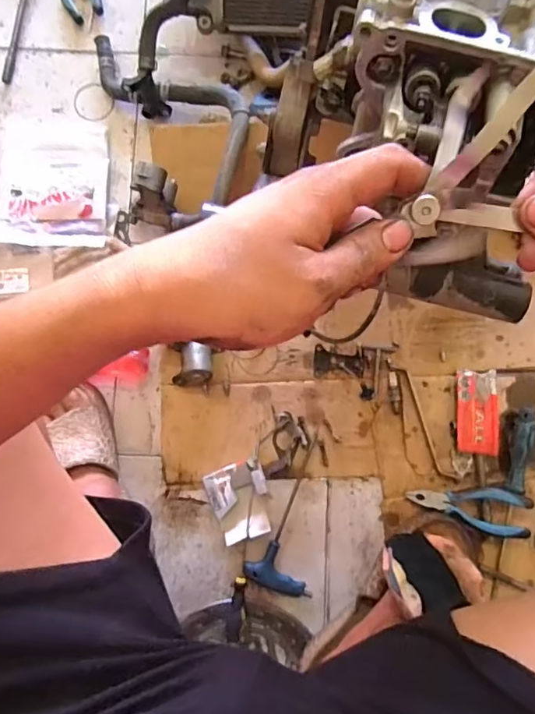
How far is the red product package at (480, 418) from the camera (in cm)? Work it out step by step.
Edges: (478, 372), (478, 455)
True size ≈ 11.0 cm
Size in the image = 455 - 372 = 83 px
Focal length ≈ 520 px
Depth = focal length · true size / size in the image = 520 · 11.0 / 83 = 68.9 cm
